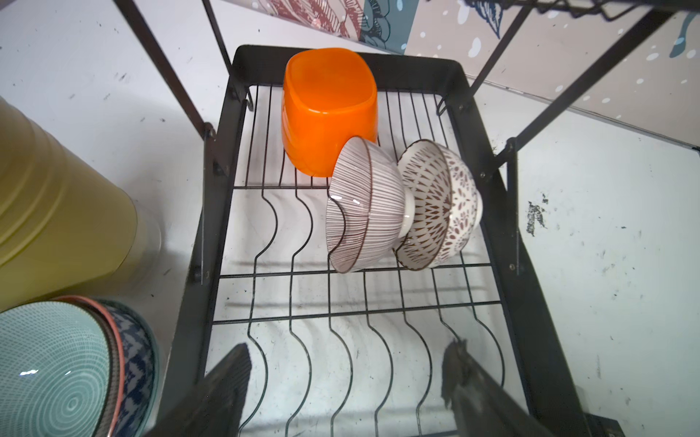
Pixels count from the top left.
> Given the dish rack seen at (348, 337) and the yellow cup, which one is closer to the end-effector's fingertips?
the dish rack
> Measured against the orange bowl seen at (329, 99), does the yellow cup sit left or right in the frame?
left
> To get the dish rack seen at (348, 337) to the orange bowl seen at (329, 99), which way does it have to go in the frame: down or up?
up
